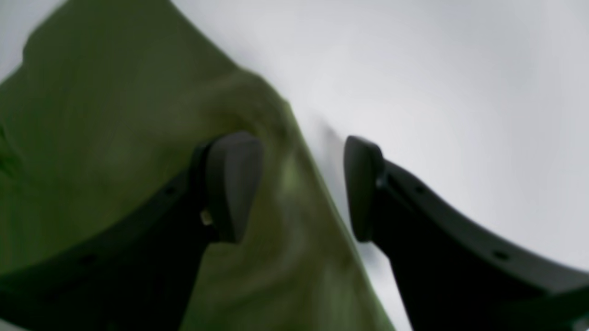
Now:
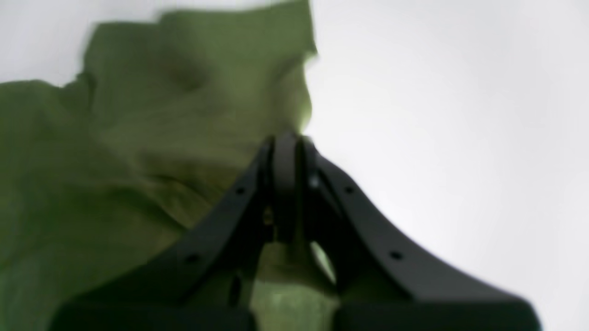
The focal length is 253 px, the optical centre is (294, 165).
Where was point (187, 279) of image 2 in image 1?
on the gripper
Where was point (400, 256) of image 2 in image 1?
on the gripper
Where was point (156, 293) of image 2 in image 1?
on the gripper
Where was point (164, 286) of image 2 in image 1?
on the gripper
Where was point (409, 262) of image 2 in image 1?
on the gripper
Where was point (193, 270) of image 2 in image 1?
on the gripper
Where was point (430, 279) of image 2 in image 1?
on the gripper
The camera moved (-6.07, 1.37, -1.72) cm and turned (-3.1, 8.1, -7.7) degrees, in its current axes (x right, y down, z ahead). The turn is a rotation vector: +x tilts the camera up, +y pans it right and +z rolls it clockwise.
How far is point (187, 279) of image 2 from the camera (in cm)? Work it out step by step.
Match in image 1: it moves with the camera, so can't triangulate
Depth ≈ 5.2 cm
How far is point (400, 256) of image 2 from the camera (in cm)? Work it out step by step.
Match in image 1: it moves with the camera, so can't triangulate
Depth ≈ 5.9 cm
